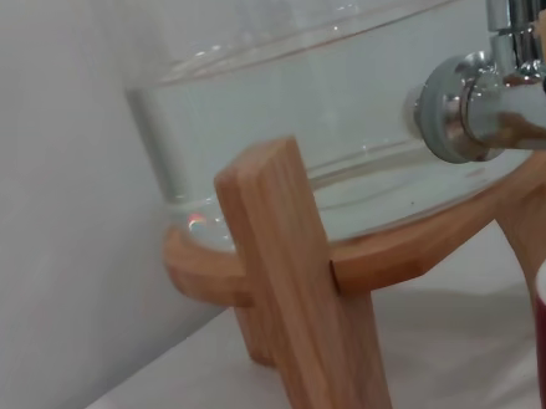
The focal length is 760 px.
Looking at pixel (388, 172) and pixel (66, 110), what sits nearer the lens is pixel (388, 172).
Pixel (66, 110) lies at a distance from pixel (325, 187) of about 216 mm.
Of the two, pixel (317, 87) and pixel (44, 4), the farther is pixel (44, 4).
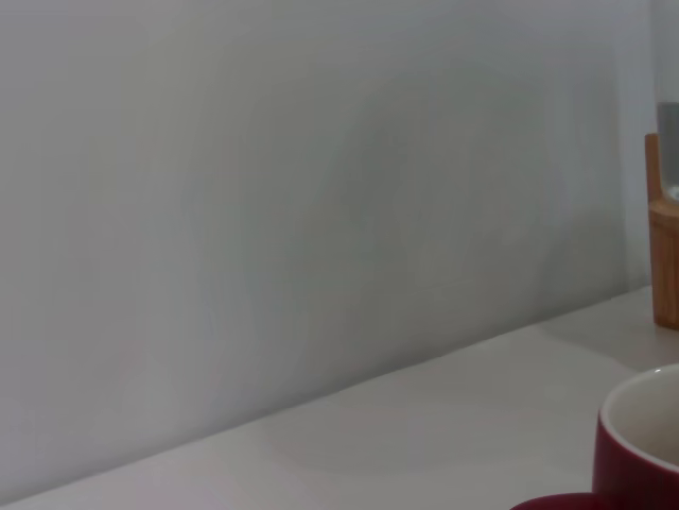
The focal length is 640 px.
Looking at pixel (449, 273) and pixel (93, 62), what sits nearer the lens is pixel (93, 62).
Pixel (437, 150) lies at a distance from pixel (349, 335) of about 148 mm.
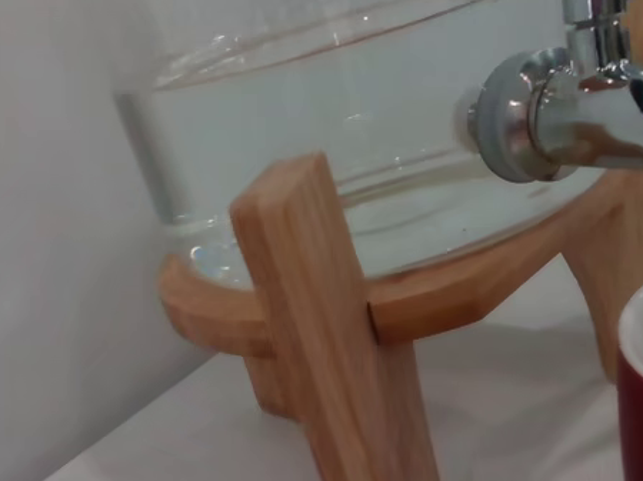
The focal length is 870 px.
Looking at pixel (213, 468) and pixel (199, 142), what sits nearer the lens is pixel (199, 142).
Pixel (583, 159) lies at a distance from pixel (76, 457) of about 284 mm.
